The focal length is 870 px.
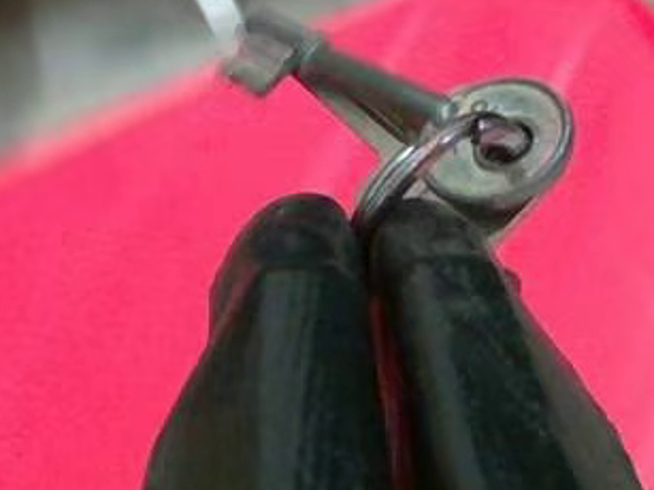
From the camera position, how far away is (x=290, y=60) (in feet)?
0.361

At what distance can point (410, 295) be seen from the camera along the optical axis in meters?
0.074

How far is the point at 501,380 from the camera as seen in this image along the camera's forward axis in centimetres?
6.4

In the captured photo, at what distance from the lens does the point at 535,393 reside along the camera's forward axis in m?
0.063

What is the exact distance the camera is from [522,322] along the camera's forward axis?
0.069m

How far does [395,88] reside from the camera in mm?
105

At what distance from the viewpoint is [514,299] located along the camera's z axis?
73mm
